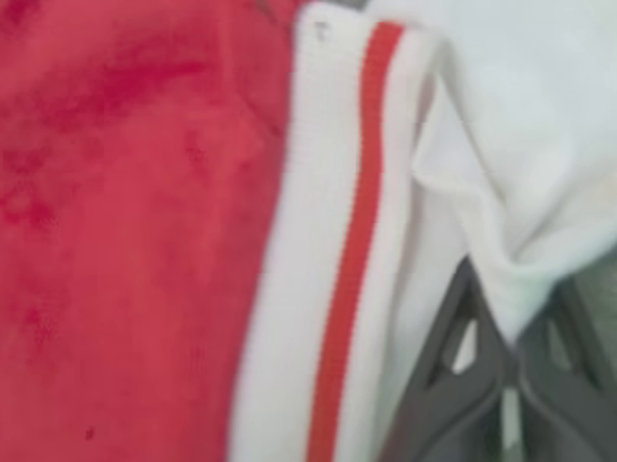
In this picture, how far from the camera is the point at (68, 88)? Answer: 13 centimetres
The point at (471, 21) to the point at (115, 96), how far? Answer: 6 centimetres
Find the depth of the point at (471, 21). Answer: 10 centimetres
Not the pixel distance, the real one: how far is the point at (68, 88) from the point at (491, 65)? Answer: 7 centimetres
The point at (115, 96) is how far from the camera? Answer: 13 centimetres
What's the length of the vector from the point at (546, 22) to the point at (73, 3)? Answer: 7 centimetres
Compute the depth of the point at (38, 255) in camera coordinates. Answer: 13 centimetres
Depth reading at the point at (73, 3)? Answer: 13 centimetres
